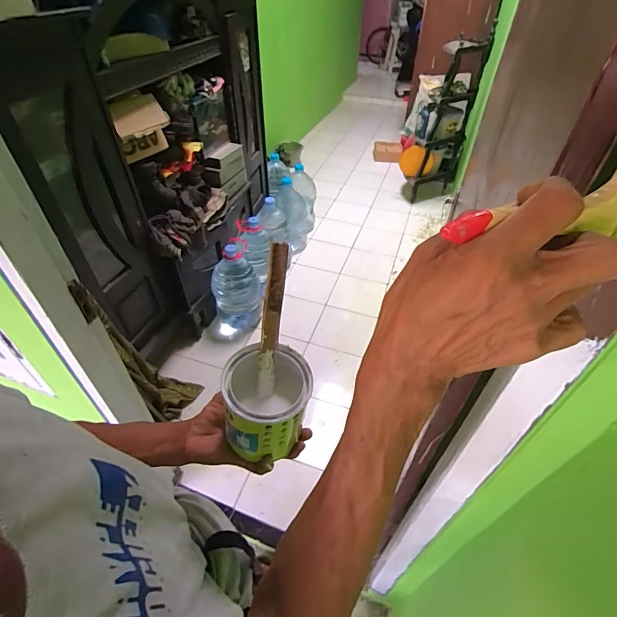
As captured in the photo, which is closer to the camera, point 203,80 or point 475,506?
point 475,506

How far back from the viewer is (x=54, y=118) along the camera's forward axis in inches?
45.58

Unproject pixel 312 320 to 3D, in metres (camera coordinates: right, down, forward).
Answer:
(0.023, 0.071, 2.093)

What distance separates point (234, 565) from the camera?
47.8 cm

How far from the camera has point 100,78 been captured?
3.910 feet

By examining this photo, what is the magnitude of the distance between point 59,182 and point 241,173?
3.419 feet

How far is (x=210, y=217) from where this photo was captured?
70.55 inches

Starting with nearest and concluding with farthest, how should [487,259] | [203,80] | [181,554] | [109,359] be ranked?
[487,259] → [181,554] → [109,359] → [203,80]

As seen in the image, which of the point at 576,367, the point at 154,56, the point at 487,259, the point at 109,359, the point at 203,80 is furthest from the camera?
the point at 203,80

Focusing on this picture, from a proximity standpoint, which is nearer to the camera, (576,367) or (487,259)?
(487,259)

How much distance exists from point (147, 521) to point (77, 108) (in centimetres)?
133.9

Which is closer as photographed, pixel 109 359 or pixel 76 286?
pixel 76 286

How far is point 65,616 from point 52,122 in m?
1.389

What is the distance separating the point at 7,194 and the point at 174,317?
1.119 metres

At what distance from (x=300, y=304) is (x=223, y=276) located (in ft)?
1.648

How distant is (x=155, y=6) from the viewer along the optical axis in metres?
1.440

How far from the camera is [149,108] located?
1428 millimetres

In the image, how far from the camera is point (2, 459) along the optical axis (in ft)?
0.710

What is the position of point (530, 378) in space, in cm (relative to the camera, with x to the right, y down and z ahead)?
(22.7, 7.2, 37.7)

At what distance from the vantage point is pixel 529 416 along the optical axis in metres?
0.407

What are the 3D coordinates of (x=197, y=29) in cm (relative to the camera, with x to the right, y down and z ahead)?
(-49.2, -123.1, 162.8)

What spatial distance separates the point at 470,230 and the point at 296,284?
2.381 meters

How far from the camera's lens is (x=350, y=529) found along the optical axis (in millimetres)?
246
